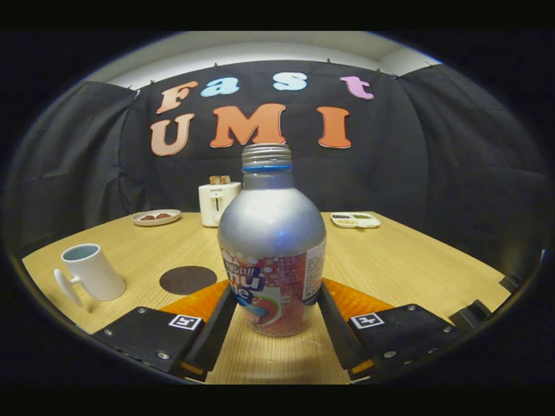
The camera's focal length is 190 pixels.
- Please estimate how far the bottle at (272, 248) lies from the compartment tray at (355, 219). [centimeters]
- That's roughly 55.2 cm.
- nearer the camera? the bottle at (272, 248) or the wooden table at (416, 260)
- I'd say the bottle.
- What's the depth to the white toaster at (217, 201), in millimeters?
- It's 587 mm away.
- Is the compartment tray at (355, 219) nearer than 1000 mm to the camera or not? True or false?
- True.
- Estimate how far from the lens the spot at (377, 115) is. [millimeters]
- Looks like 725 mm.
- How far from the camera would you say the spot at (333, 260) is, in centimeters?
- Its depth is about 33.4 cm.
